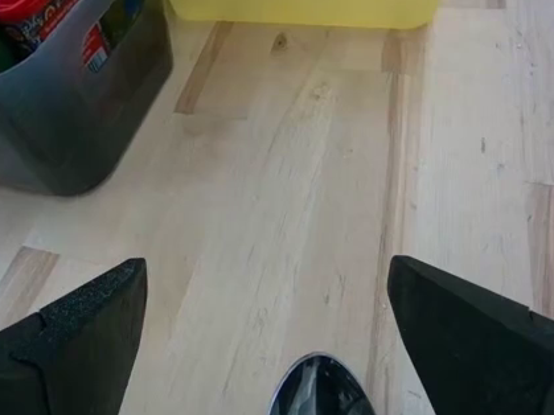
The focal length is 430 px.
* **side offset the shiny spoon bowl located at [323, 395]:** 18 mm to the right
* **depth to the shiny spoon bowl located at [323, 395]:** 130 mm
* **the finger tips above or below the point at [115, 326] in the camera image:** Above
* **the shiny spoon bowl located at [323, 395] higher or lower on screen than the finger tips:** Lower
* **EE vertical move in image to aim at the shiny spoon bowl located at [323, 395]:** Down
